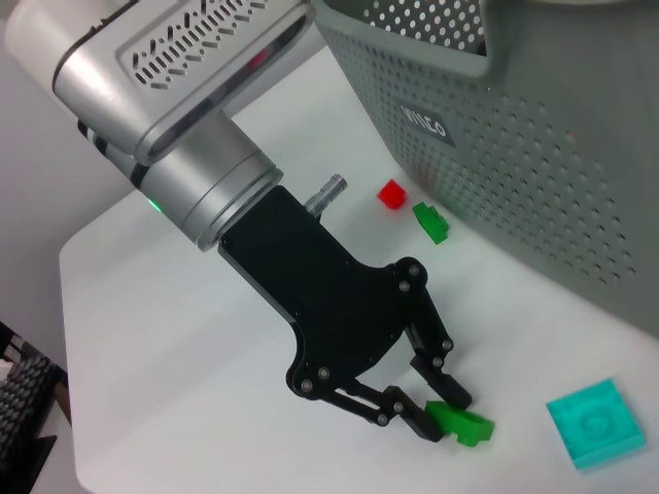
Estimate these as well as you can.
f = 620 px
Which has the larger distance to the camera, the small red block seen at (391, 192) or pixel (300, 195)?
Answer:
Pixel (300, 195), it's more distant.
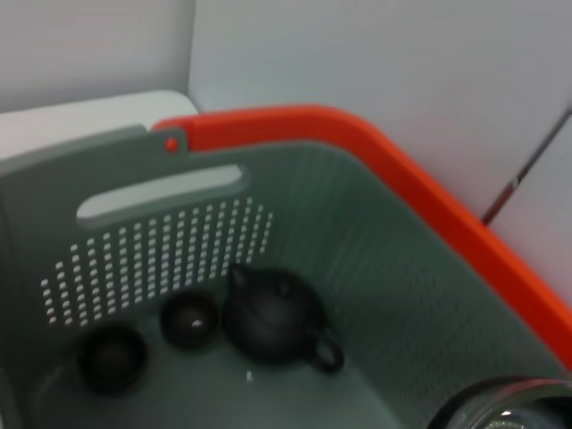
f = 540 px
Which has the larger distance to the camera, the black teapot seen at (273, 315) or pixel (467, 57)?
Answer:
The black teapot seen at (273, 315), it's more distant.
